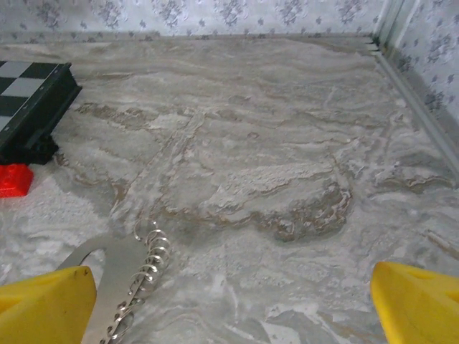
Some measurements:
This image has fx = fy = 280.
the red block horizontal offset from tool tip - 9 inches to the left
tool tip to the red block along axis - 8 inches
